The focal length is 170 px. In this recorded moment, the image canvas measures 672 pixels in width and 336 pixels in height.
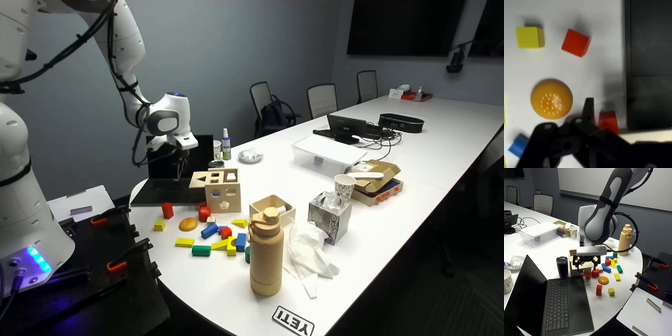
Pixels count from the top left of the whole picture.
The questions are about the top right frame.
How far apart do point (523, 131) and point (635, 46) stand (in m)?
0.247

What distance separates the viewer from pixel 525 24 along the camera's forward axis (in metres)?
0.278

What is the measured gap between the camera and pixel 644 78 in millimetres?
278

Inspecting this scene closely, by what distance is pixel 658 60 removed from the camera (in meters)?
0.269

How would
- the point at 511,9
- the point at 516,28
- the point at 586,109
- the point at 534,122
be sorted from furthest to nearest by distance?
the point at 534,122 > the point at 511,9 > the point at 516,28 > the point at 586,109

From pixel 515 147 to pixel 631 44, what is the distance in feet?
0.846

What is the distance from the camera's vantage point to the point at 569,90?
0.980 ft

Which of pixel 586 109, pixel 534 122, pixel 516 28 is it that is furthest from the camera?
pixel 534 122

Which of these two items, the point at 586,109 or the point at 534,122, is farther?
the point at 534,122

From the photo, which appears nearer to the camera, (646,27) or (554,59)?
(646,27)

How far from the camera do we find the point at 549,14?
27.2cm

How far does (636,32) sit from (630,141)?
0.628 ft

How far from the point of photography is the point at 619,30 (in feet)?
0.883

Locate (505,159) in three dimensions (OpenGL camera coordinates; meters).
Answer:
(-0.152, -0.141, -0.340)

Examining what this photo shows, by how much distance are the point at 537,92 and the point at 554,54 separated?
0.068 metres

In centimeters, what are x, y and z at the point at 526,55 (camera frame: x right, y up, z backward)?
(-9.7, 4.5, -29.0)

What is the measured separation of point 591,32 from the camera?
27.3cm

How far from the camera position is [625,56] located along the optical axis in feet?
0.907

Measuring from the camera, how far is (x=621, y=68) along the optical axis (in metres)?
0.284

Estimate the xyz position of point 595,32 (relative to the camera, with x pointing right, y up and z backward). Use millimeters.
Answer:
(13, 83, -273)

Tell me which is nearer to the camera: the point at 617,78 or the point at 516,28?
the point at 516,28

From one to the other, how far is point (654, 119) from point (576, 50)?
183mm

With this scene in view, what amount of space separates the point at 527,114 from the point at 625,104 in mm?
175
